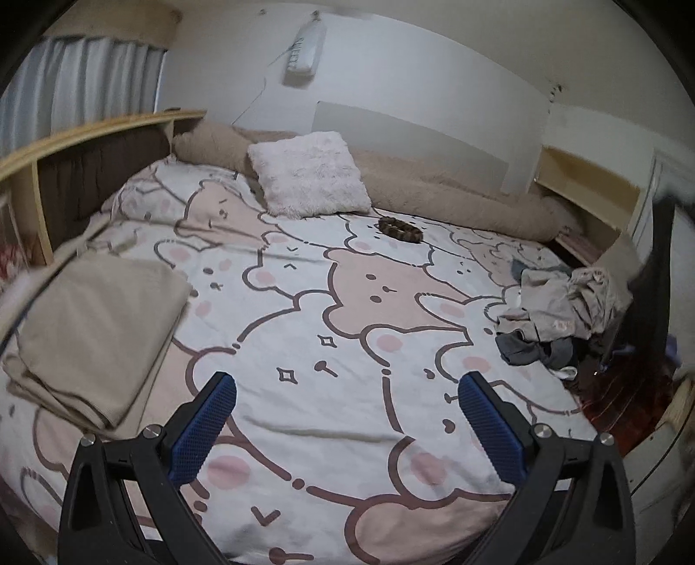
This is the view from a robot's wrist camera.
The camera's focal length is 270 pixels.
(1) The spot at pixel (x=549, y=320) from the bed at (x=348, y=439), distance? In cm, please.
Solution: 55.3 cm.
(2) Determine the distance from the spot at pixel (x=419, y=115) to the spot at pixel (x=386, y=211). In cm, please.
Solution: 61.1 cm.
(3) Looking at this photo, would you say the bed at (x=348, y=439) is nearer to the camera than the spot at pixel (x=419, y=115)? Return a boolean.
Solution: True
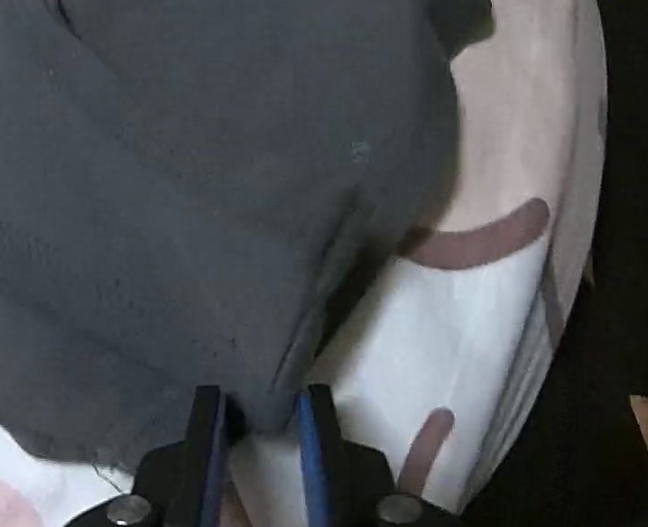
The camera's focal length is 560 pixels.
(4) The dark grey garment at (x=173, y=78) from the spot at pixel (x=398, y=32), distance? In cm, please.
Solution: 6.5 cm.
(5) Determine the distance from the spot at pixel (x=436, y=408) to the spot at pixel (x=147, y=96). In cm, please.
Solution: 11.2 cm.
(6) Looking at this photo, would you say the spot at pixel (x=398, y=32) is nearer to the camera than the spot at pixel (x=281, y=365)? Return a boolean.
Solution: False
